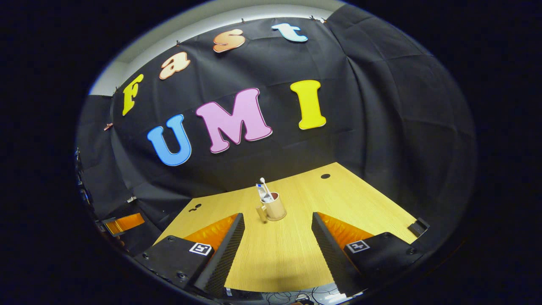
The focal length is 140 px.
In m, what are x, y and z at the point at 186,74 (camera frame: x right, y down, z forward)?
(-0.515, -0.557, 0.552)

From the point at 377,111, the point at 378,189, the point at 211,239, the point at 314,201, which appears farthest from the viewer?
the point at 378,189

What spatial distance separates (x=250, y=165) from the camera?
79.6 centimetres

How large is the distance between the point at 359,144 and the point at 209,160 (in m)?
0.965

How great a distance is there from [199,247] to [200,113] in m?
0.757

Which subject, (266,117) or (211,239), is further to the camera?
(266,117)

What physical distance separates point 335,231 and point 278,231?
0.402m

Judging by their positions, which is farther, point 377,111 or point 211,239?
point 377,111

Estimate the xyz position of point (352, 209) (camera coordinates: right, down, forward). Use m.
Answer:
(0.299, 0.223, 0.408)

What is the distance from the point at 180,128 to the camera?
2.143ft

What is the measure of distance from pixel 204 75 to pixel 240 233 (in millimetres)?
844

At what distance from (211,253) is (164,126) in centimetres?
88.6

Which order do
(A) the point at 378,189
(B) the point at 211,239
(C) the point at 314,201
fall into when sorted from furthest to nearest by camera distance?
(A) the point at 378,189 → (C) the point at 314,201 → (B) the point at 211,239

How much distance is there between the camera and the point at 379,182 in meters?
0.678

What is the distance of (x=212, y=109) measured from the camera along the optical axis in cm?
64.9

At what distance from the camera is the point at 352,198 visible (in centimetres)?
46.6

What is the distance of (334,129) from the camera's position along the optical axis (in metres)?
0.751

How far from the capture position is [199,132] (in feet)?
2.245

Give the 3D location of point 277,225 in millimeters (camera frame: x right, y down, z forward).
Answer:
(23, 299, 461)

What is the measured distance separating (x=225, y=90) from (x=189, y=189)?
0.787 metres

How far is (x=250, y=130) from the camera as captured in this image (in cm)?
71.7

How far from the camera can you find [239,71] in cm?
60.5

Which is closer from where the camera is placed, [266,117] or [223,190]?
[266,117]
